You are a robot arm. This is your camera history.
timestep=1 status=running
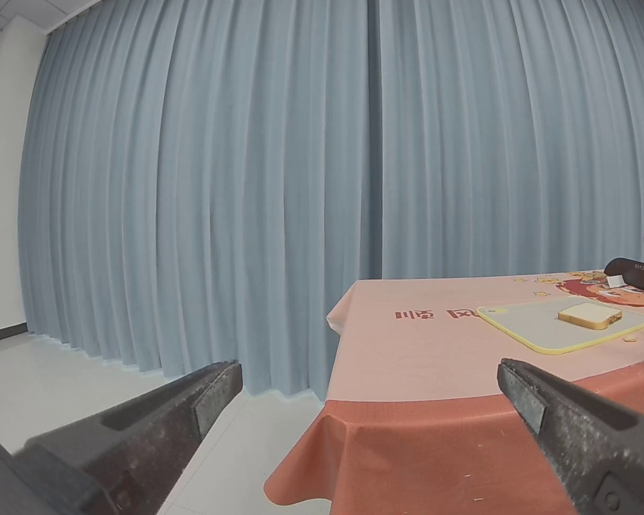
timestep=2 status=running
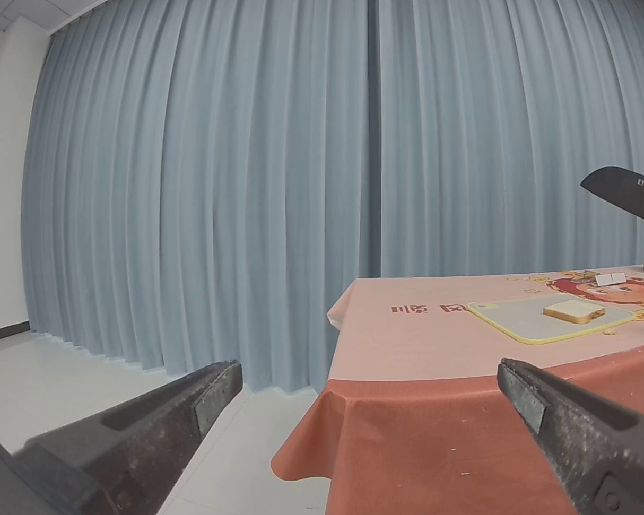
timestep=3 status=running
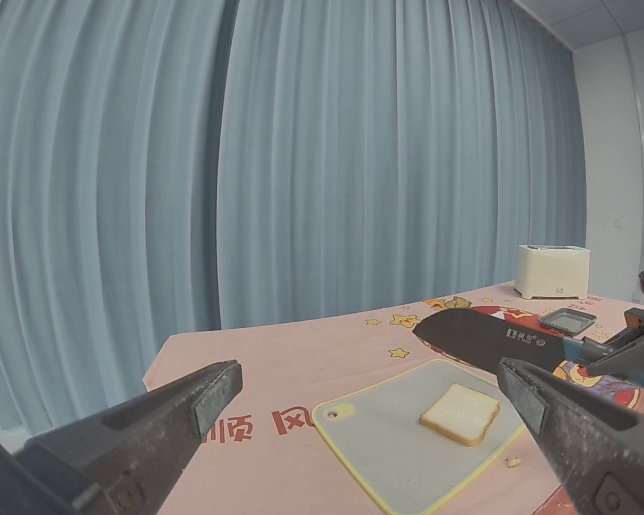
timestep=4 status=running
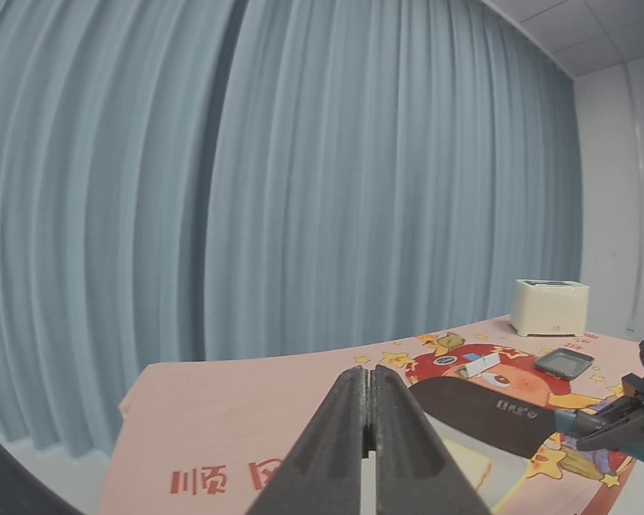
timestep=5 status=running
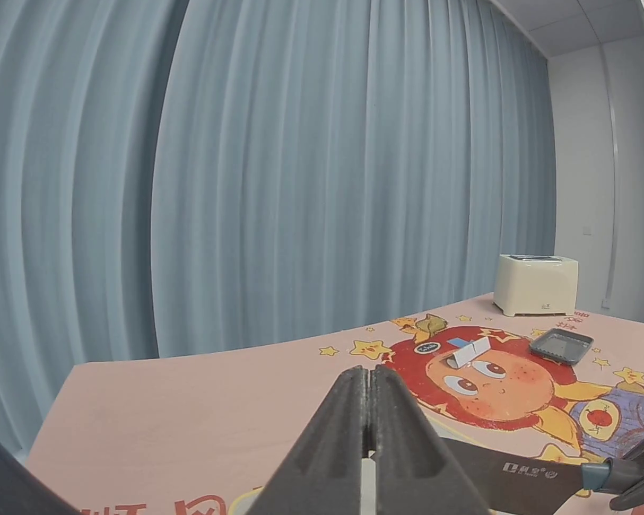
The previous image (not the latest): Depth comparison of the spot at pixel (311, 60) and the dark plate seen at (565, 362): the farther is the spot at pixel (311, 60).
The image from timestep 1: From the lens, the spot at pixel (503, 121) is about 105.1 cm away.
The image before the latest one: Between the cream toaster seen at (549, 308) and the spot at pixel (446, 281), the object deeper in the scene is the spot at pixel (446, 281).
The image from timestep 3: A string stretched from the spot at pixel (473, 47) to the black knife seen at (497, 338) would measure 190.0 cm.
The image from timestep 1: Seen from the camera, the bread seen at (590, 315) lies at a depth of 28.8 cm.
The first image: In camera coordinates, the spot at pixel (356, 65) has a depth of 114.5 cm.
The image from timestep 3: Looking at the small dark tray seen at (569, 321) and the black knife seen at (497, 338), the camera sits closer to the black knife.
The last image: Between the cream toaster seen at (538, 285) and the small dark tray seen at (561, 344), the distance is 21.6 cm.
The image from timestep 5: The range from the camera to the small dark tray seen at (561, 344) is 44.1 cm.
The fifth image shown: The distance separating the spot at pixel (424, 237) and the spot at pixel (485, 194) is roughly 62.7 cm.
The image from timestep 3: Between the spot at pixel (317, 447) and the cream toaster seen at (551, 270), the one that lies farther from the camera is the cream toaster seen at (551, 270).
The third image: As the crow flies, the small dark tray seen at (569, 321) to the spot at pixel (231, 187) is 113.5 cm.
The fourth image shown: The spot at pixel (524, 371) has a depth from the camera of 48.8 cm.
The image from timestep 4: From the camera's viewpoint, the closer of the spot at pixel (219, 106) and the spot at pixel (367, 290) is the spot at pixel (219, 106).
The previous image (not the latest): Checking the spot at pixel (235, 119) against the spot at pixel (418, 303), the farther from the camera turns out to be the spot at pixel (418, 303).
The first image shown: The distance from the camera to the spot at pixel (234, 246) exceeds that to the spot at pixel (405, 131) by 20.3 cm.
